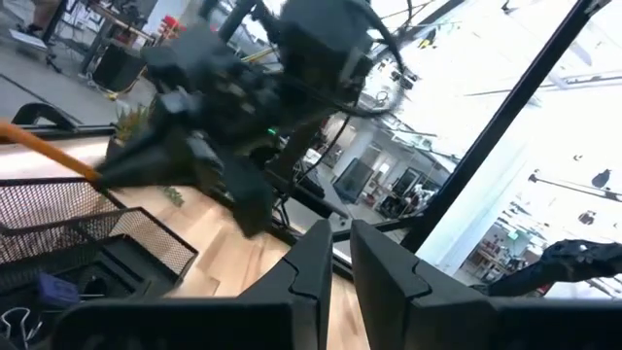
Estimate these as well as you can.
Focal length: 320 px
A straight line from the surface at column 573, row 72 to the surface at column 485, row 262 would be 2.32 m long.
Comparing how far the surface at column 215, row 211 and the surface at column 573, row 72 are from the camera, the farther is the surface at column 573, row 72.
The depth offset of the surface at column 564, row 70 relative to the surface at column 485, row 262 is -0.62 m.
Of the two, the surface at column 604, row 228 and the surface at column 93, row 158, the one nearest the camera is the surface at column 93, row 158.
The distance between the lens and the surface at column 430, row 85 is 3.95 m.
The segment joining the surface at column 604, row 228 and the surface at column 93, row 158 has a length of 4.81 m.
